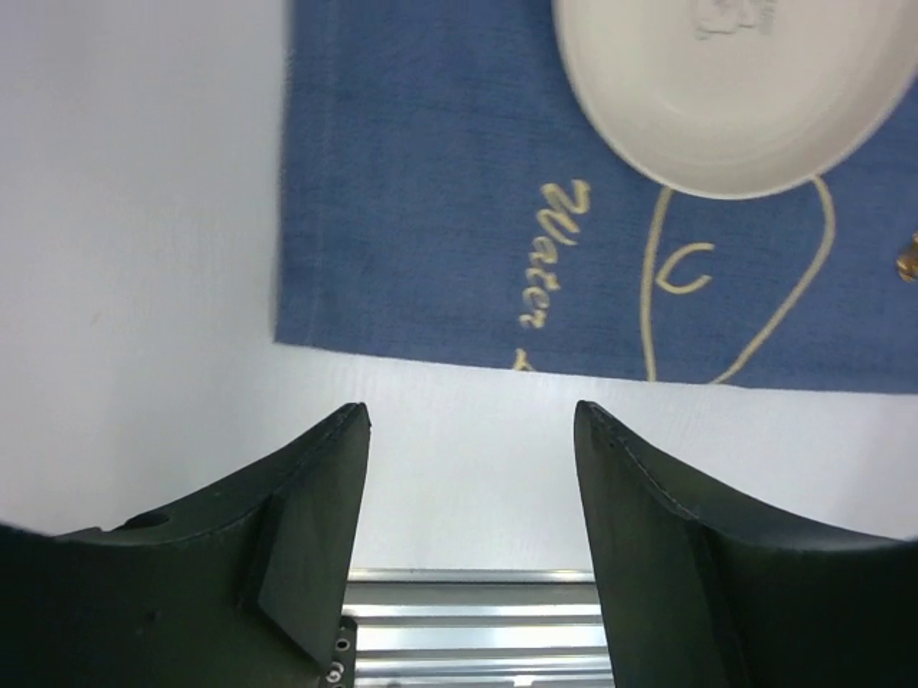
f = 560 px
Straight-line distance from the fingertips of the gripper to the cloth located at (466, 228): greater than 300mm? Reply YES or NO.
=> NO
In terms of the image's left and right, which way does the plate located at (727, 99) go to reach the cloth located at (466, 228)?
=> left
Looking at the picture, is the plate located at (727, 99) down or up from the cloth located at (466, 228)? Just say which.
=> up
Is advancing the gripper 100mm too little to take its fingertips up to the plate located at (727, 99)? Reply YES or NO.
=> YES
